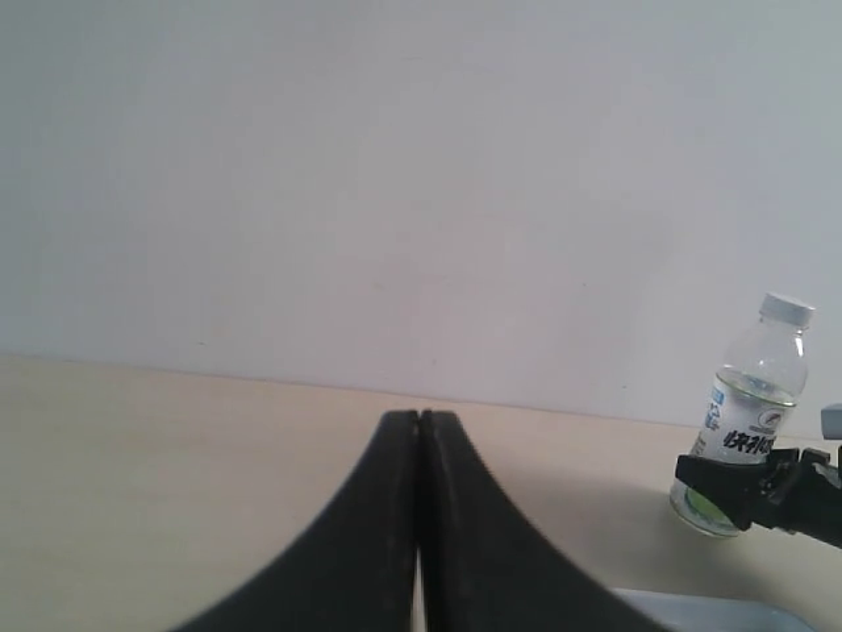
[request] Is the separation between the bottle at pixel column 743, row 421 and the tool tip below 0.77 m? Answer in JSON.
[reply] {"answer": true}
